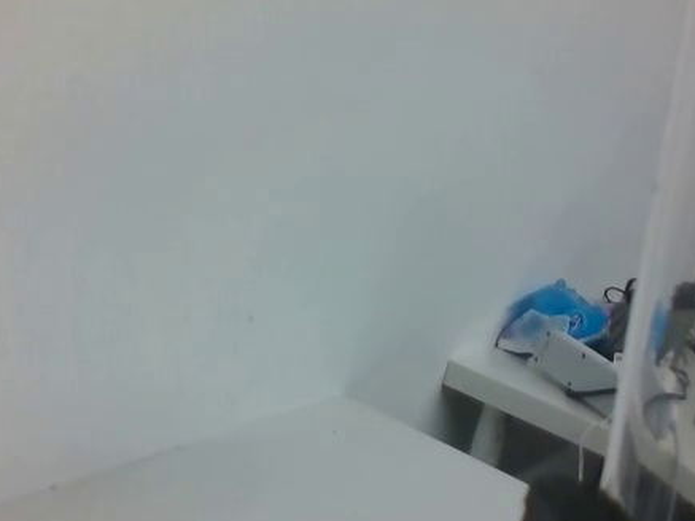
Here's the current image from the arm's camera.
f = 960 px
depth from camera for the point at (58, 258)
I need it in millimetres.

approx. 530 mm

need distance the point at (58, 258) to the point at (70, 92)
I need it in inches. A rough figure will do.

approx. 4 in

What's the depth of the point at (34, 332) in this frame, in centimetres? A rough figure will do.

approx. 53 cm

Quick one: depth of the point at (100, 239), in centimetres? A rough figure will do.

approx. 55 cm

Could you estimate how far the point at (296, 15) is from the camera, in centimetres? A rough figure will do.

approx. 63 cm

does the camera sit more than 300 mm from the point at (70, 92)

yes

